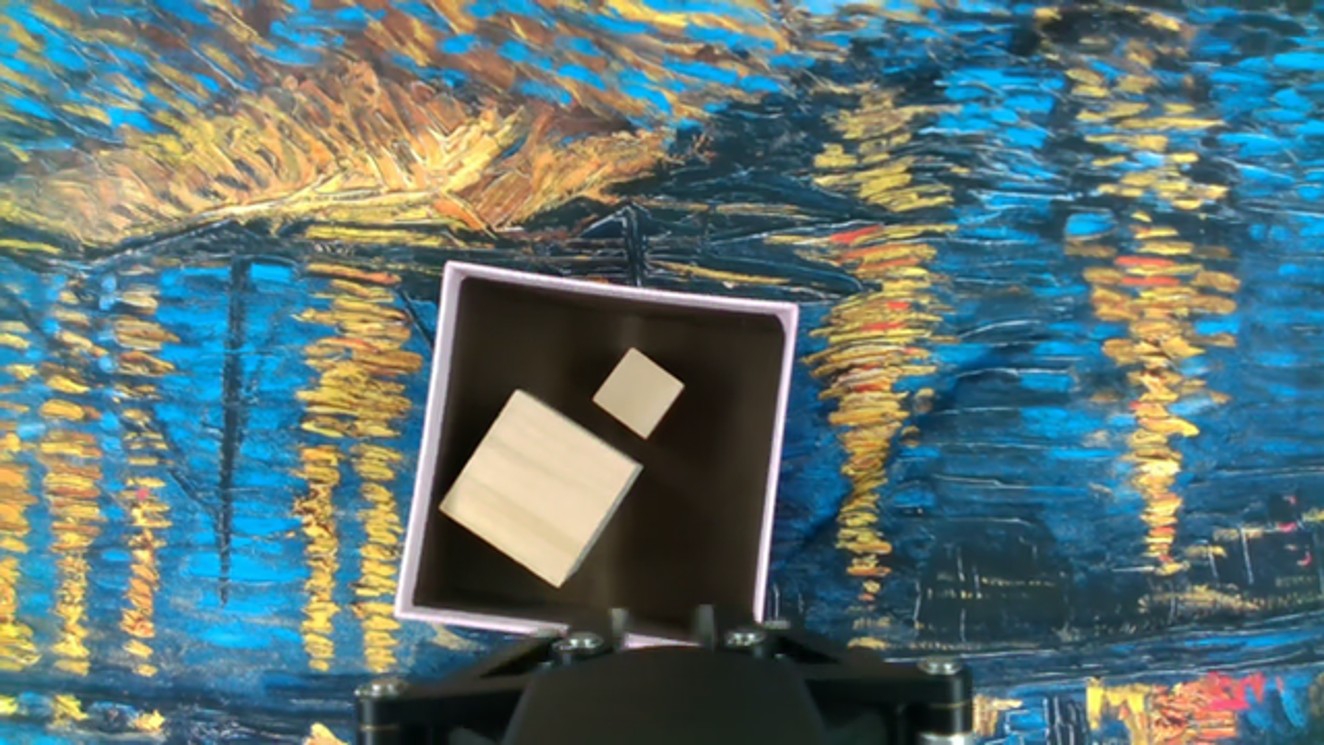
Please work out how wide the larger tan wooden block at (x=540, y=487) is.
[A] 6.1 centimeters [B] 2.9 centimeters
[A]
To pick up the small cube at (x=642, y=390), how wide is it across?
[A] 1.0 centimeters [B] 3.1 centimeters [C] 1.8 centimeters [D] 0.6 centimeters
[B]
Need depth of the small cube at (x=642, y=390) from the camera.
[A] 130.6 centimeters [B] 42.3 centimeters [C] 24.1 centimeters [D] 74.3 centimeters
[B]
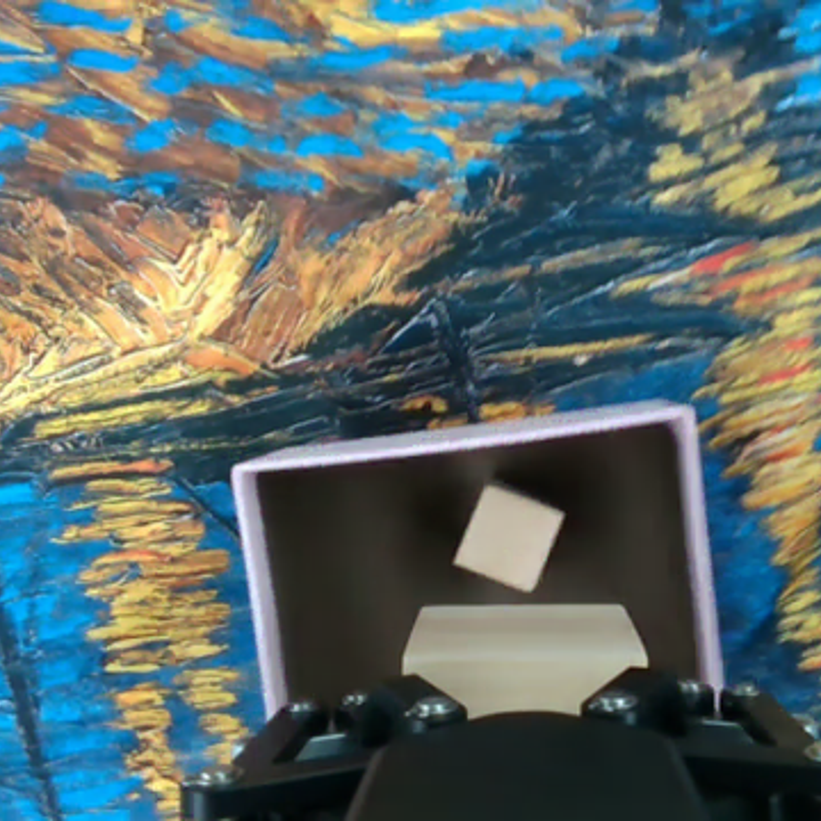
Need depth of the small cube at (x=514, y=525) from the camera.
[A] 65.6 centimeters [B] 36.9 centimeters
[B]
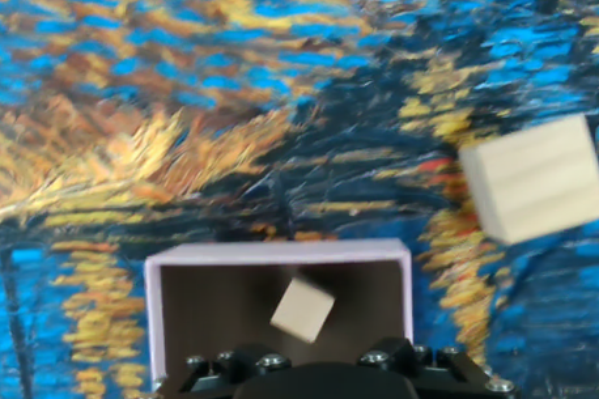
Need depth of the small cube at (x=534, y=174) from the camera.
[A] 33.4 centimeters [B] 18.8 centimeters
[A]
